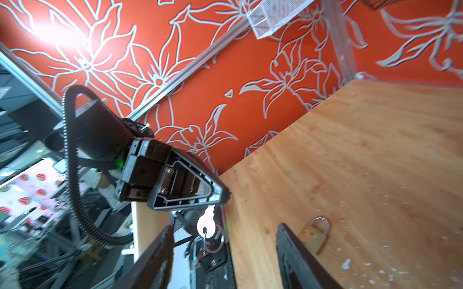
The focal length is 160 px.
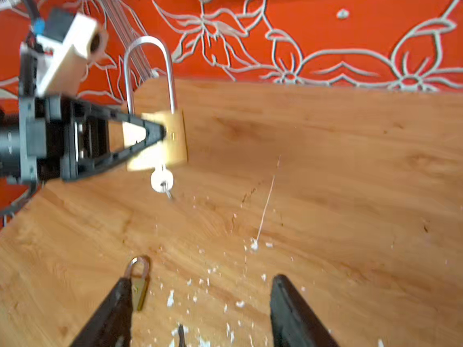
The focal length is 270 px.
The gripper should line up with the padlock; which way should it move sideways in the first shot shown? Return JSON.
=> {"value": "right"}
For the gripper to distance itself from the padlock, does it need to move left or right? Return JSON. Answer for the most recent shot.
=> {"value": "right"}
